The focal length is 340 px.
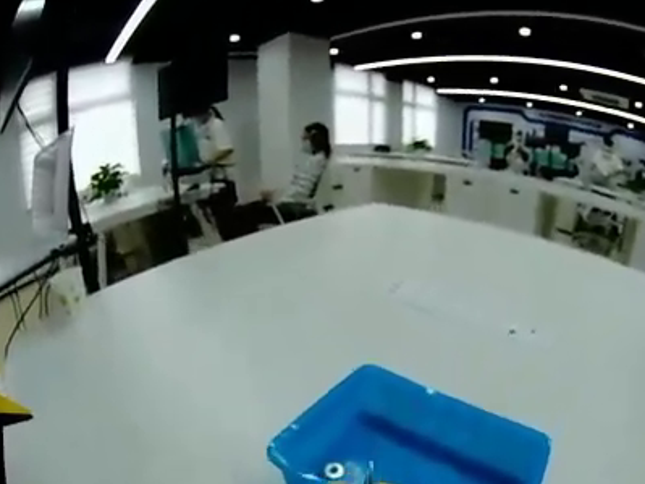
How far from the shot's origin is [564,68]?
3725 millimetres

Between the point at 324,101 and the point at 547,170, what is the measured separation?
3428 millimetres

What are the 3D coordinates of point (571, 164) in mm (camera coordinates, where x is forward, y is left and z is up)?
(4072, -3613, 1398)

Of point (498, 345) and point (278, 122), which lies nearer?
point (498, 345)

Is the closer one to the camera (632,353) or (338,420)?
(338,420)

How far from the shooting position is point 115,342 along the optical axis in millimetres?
420

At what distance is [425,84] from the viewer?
19.431 ft

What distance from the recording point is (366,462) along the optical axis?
223 mm

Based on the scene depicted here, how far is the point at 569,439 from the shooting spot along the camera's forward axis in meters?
0.211

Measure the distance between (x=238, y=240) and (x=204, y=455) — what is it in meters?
0.639

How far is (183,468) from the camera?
22.3 cm

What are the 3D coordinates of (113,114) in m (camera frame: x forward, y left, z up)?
(3.601, 2.660, 1.785)

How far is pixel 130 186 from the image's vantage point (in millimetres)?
3957

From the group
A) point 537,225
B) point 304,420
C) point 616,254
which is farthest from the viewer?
point 616,254

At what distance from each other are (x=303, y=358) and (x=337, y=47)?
5.437m

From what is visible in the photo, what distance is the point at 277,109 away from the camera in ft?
13.520

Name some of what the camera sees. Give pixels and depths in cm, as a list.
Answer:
- blue container (411,463): 21.7 cm

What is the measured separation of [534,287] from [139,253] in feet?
9.101
